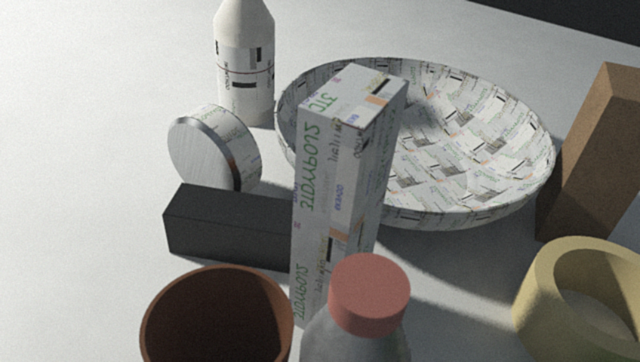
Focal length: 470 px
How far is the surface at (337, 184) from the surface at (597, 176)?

23.6 cm

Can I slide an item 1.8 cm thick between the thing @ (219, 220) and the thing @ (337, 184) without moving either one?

nope

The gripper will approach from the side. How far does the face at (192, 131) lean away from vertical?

0 deg

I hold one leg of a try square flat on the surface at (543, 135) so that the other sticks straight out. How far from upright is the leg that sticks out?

83 deg

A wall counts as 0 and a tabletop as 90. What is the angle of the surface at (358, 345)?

20 deg

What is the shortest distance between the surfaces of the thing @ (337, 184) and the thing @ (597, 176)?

16.5 cm

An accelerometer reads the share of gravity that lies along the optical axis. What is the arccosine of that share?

50 deg

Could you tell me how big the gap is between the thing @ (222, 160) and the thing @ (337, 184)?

8.6 cm

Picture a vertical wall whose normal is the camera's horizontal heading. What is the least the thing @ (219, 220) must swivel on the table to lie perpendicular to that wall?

84 deg

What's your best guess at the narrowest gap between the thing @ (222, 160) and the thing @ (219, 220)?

0.8 cm

